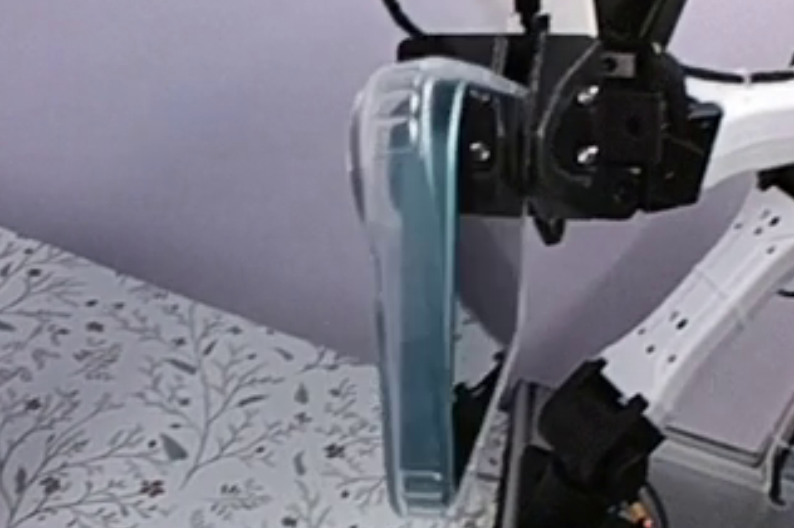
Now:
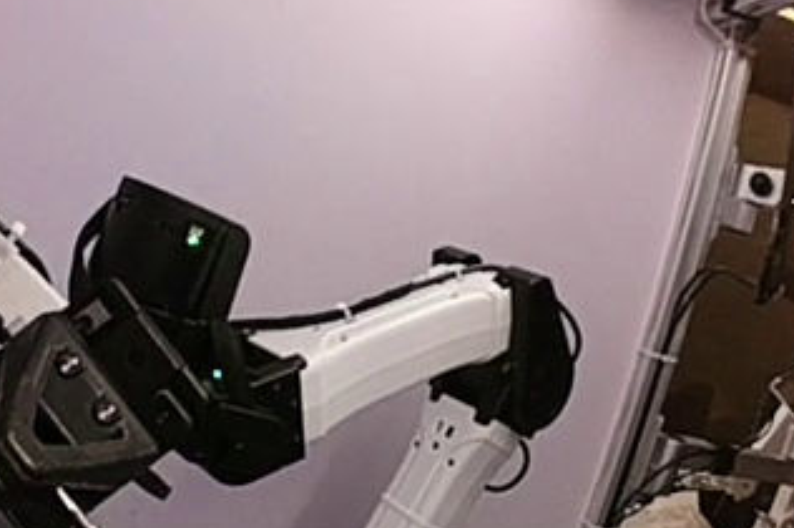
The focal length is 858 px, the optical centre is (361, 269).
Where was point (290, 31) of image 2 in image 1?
out of view
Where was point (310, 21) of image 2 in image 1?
out of view
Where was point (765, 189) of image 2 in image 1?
out of view
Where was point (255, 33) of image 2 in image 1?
out of view
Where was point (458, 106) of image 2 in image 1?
out of view
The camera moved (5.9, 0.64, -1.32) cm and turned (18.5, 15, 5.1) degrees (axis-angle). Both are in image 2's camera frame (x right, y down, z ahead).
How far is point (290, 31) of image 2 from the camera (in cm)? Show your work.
Match in image 1: out of view, so can't triangulate
Depth ≈ 75.4 cm
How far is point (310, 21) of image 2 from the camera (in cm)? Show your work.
Match in image 1: out of view, so can't triangulate
Depth ≈ 75.4 cm
